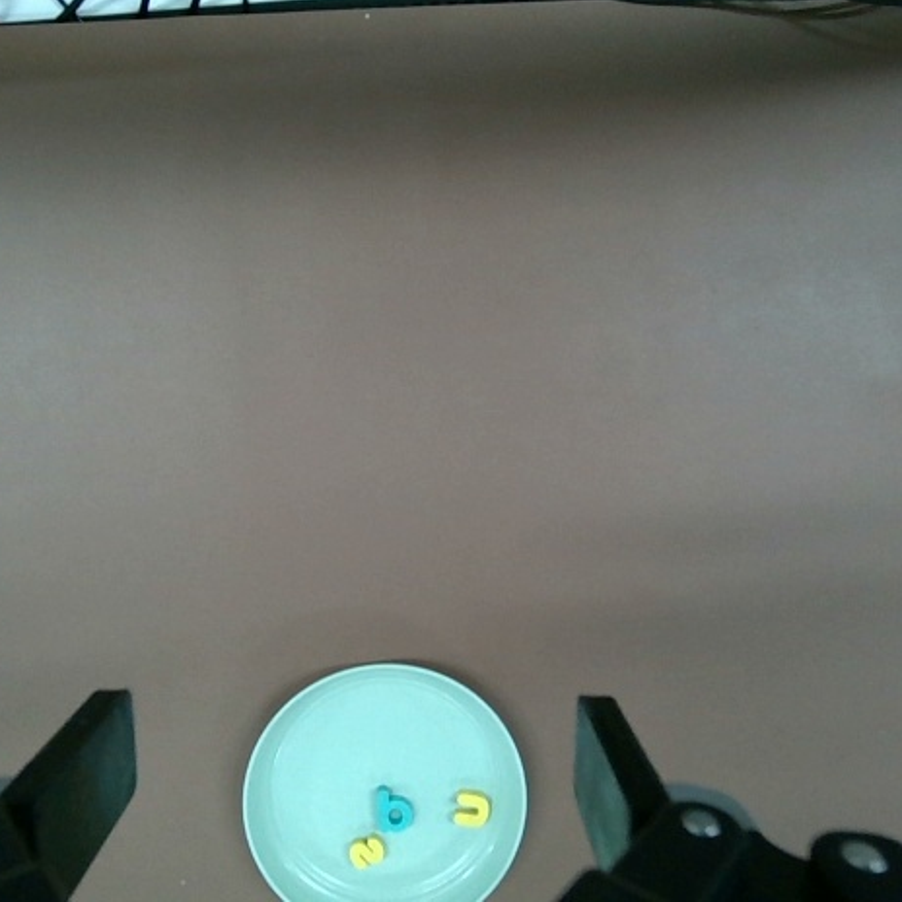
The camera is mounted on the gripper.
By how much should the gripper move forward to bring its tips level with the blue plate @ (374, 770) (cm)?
35.6

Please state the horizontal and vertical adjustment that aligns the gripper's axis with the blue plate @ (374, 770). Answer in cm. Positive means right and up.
[-1.2, -22.4]

